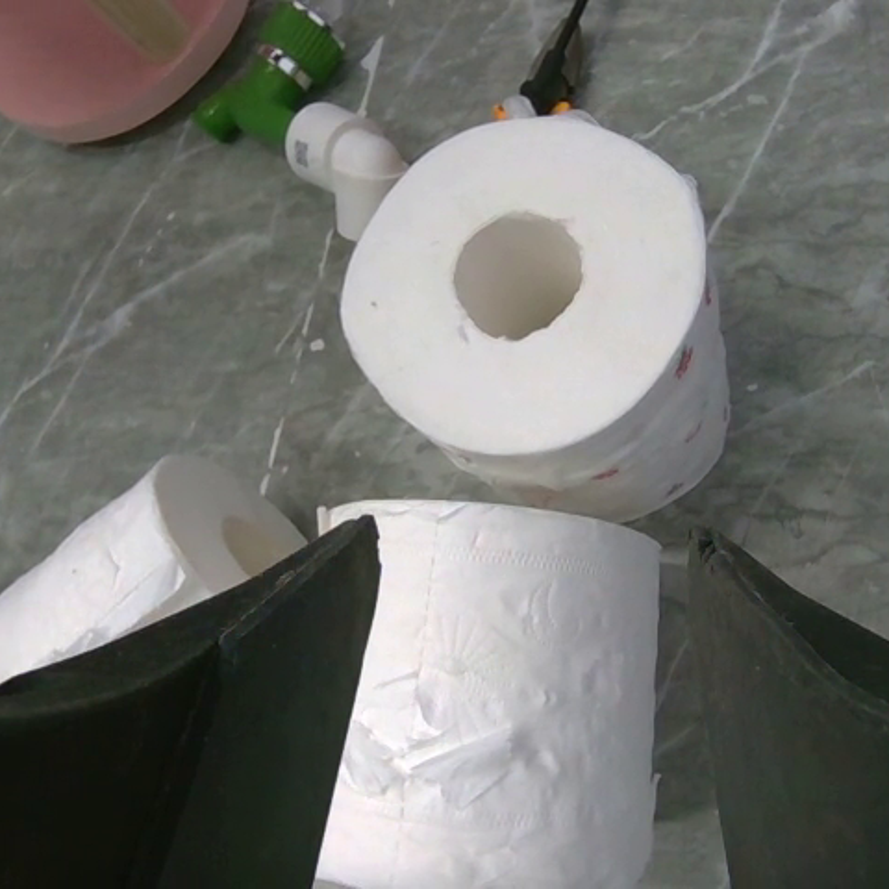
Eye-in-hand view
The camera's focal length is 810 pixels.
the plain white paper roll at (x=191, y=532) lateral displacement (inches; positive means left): 5
